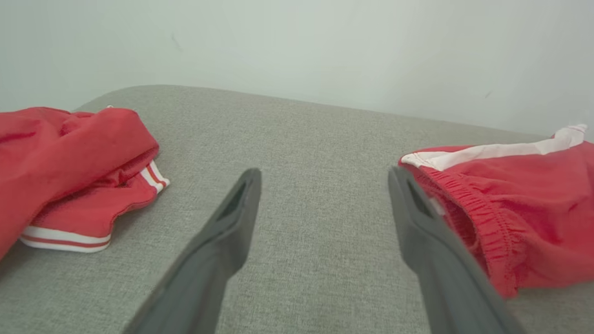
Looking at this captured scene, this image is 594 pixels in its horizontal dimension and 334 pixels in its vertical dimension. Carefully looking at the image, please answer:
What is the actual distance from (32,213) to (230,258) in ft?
0.582

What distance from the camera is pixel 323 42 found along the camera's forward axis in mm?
550

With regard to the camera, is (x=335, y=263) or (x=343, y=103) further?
(x=343, y=103)

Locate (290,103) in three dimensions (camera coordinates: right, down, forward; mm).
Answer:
(-8, -88, 437)

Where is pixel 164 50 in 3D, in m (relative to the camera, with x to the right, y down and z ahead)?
(-0.246, -0.217, 0.604)

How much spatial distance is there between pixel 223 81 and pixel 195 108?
0.760ft

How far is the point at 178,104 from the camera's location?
0.410 meters

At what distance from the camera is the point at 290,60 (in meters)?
0.575

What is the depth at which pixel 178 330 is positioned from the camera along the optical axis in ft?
0.203

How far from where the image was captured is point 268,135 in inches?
13.67

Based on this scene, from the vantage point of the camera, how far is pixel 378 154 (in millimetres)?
322

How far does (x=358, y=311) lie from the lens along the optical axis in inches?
7.36

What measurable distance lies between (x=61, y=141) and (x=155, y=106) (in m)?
0.196

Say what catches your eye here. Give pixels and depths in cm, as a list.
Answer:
- pale wall (321, 0): 51.6 cm

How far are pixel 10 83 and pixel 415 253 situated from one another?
0.918 meters

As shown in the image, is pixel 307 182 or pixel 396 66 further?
pixel 396 66

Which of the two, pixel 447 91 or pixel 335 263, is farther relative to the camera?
pixel 447 91

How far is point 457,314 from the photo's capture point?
0.197ft
